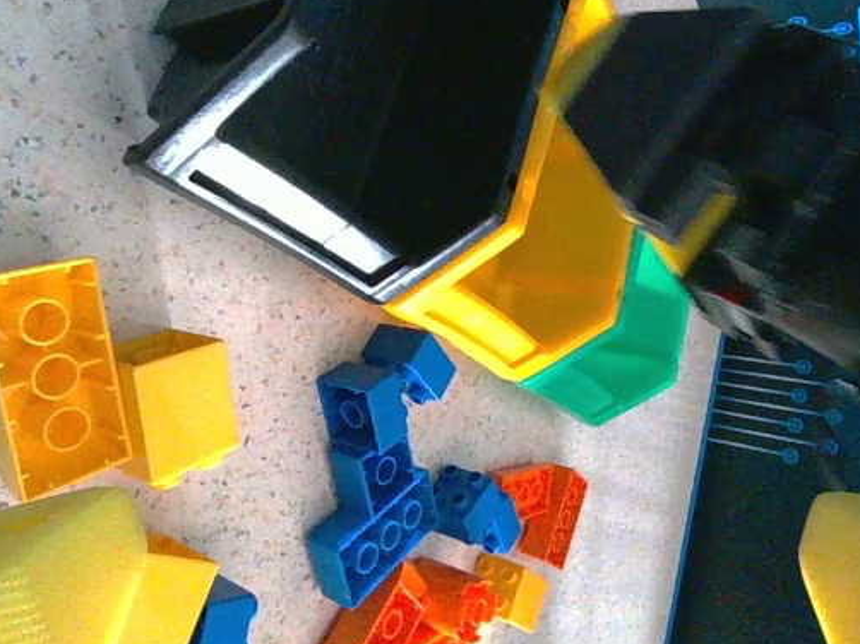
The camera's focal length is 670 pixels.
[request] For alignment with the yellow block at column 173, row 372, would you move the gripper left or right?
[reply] Left, judging by the image.
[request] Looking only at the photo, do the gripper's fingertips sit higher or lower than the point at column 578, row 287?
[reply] The gripper's fingertips are lower in the photo.
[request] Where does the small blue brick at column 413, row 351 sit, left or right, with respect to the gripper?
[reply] Pretty sure it's left.
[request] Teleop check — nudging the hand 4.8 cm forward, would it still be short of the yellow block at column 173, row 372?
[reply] yep
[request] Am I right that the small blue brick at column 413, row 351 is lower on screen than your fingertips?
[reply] Nope.
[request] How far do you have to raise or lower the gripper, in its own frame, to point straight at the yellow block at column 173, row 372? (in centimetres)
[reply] Go 4.6 cm down.
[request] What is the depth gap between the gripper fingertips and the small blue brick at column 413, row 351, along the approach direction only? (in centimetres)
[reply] 18.5 cm along the approach axis.
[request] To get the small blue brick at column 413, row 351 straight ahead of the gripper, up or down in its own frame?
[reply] Move the gripper down.
